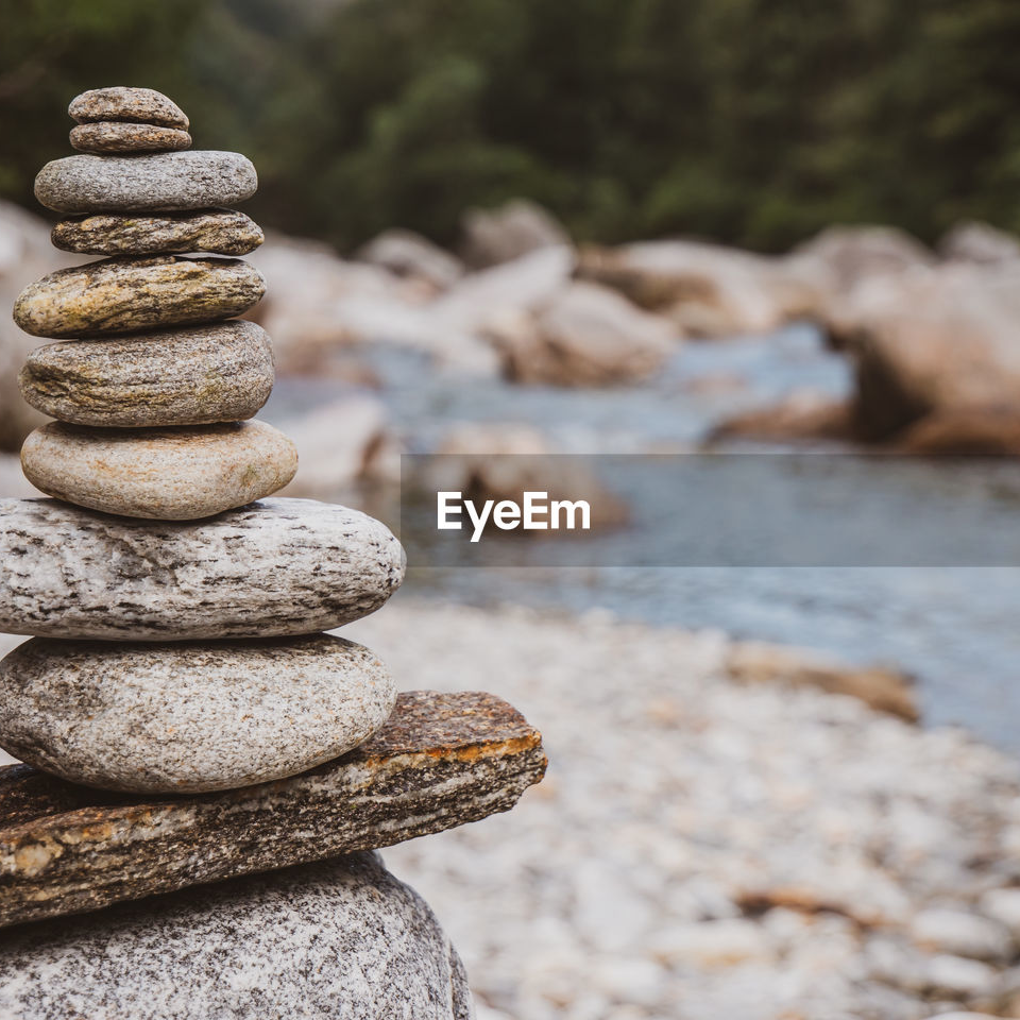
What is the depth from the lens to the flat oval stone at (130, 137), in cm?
224.6
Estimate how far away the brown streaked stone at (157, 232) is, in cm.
228.3
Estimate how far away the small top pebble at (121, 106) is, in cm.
224.6
